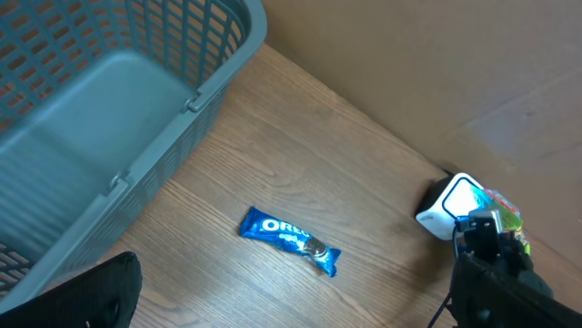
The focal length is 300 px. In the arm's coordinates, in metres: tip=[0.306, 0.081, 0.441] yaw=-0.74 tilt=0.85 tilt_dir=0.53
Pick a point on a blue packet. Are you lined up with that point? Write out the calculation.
Blue packet: at (264, 228)
Going straight down, the gripper lands at: (206, 270)
Gap right in the picture: about 0.089 m
Gap up in the picture: about 0.070 m
Picture right, in the arm's axes = (cos(yaw), sin(yaw)) = (cos(-0.74), sin(-0.74)) = (0.738, -0.674)
Picture up, in the arm's axes = (-sin(yaw), cos(yaw)) = (0.674, 0.738)
Move = gap right * picture right + gap up * picture up = 0.089 * (0.738, -0.674) + 0.070 * (0.674, 0.738) = (0.113, -0.008) m
Goal = tip + move = (0.306, 0.081) + (0.113, -0.008) = (0.419, 0.073) m
Distance to move = sqrt(0.113^2 + (-0.008)^2) = 0.113 m
Lined up (within 0.02 m)? 0.113 >= 0.02, so no
